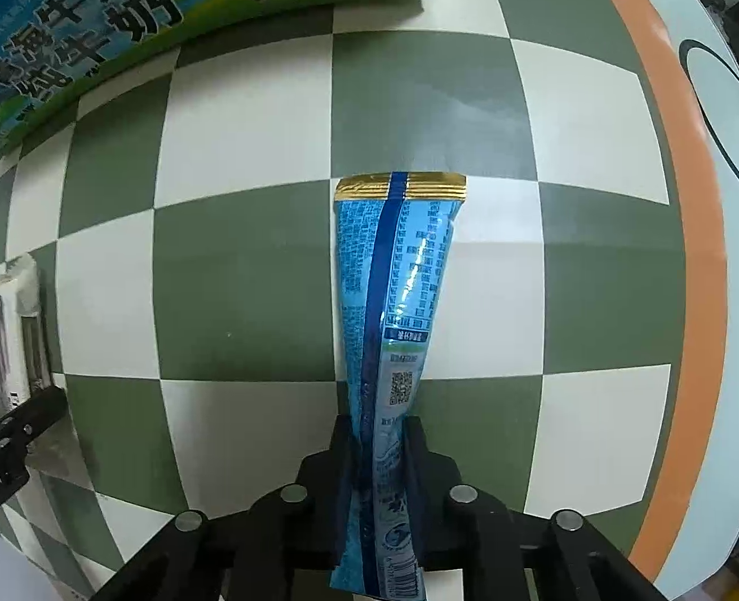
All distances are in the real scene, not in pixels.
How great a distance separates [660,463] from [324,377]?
17.0 centimetres

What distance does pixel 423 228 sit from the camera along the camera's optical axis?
0.103 m

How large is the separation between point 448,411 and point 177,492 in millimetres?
133

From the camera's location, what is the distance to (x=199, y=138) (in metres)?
0.122

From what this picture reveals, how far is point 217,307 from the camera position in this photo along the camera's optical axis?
124 millimetres

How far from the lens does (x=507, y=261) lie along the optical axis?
117mm

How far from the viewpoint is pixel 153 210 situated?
0.124 meters

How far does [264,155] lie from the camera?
0.121 metres

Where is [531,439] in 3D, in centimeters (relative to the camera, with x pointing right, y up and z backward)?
(6.4, -5.4, -11.8)

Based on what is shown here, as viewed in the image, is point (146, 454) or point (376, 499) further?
point (146, 454)

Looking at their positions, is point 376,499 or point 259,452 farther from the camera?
point 259,452

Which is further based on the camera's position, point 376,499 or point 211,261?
point 211,261

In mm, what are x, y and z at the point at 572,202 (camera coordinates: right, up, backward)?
(77, 40, -114)

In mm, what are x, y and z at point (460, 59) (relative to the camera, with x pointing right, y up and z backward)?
(36, 100, -114)

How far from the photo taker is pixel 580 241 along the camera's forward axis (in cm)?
11.4

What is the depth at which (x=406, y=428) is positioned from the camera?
0.102 metres

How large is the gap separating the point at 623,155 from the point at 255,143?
152 millimetres

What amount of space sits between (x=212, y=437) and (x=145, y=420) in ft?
0.124

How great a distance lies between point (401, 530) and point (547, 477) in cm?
7.0

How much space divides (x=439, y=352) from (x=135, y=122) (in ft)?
0.570

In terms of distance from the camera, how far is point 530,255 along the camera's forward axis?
11.6 cm
